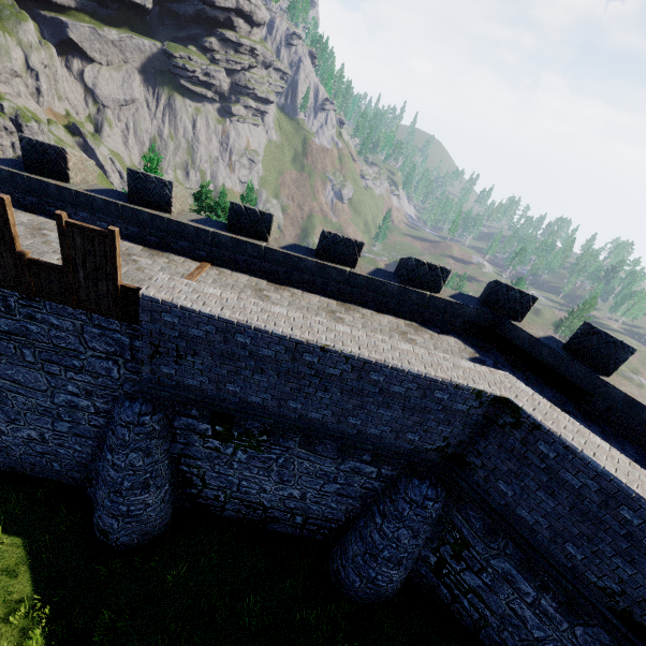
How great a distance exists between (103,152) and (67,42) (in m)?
21.5

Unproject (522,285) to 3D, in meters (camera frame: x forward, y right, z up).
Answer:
(79.37, 45.42, 8.28)

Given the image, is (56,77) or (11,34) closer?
(11,34)

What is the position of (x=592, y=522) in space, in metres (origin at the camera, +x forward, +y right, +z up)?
(6.79, 5.33, -3.95)

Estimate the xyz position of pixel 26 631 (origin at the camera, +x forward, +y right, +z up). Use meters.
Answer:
(8.42, -7.52, -7.83)

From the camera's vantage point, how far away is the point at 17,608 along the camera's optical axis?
870 centimetres

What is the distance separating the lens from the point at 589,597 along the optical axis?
7.03 metres

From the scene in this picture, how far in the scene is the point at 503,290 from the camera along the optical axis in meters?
11.0

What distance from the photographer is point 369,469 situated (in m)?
10.1

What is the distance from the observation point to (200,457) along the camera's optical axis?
1047cm

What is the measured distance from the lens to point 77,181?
10.3 metres

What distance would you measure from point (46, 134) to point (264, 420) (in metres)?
56.4

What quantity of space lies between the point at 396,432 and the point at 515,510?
3118 millimetres

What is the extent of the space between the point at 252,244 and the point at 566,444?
9.19m

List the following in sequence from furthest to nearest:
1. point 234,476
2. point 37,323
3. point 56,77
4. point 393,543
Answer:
1. point 56,77
2. point 234,476
3. point 393,543
4. point 37,323

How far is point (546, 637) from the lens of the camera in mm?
8390

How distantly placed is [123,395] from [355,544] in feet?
27.2

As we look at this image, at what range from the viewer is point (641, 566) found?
635 centimetres

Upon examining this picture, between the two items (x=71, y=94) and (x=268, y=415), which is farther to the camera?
(x=71, y=94)

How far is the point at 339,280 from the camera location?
1091 cm

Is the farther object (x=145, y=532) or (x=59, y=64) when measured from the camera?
(x=59, y=64)

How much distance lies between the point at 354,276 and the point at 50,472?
12.3 metres

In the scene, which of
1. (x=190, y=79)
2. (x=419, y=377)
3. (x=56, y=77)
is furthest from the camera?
(x=190, y=79)
